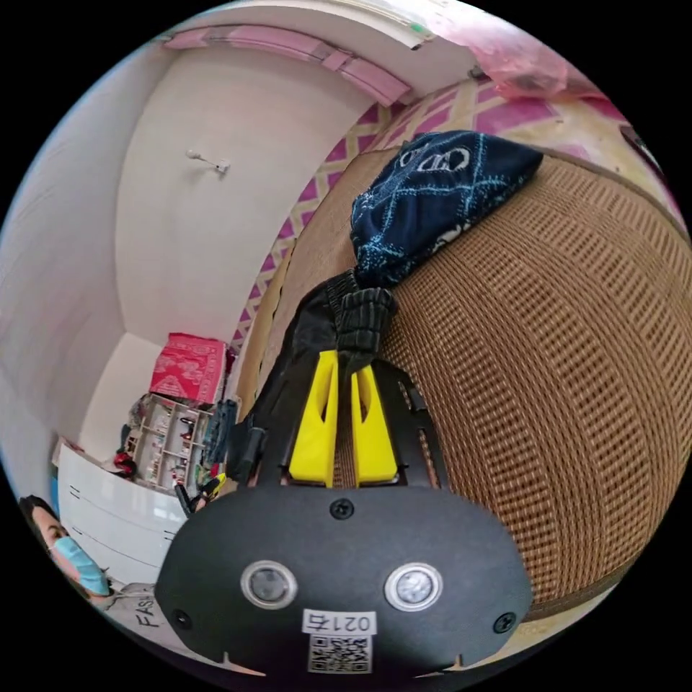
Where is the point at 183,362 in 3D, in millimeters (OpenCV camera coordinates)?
(-2602, 159, 2603)

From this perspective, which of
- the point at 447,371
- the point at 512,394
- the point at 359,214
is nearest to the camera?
the point at 512,394

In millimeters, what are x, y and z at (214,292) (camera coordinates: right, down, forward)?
(-1752, -785, 2272)

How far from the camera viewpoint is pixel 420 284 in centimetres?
27.1

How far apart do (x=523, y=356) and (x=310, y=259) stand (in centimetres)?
99.5

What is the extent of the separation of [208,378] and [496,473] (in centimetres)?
345.8

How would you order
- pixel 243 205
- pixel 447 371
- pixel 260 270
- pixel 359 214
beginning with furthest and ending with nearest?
pixel 260 270 → pixel 243 205 → pixel 359 214 → pixel 447 371

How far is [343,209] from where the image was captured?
80.9 cm

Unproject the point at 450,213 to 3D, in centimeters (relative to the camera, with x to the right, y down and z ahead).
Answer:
(13.4, -18.4, 21.7)

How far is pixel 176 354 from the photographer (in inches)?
102.29

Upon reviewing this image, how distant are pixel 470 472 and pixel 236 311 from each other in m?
3.017

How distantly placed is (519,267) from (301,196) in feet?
6.612

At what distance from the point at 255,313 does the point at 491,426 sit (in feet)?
9.497

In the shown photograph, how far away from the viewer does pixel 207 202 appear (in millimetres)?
1415

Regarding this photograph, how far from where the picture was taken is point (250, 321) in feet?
8.909

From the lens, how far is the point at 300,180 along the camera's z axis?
4.664 feet

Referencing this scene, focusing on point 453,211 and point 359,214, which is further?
point 359,214

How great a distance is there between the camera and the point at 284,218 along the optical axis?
170.1 cm

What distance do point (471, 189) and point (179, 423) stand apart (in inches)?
153.27

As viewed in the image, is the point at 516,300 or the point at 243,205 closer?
the point at 516,300

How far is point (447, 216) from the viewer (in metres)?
0.220

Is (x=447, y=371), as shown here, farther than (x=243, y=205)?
No

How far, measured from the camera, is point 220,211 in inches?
59.89
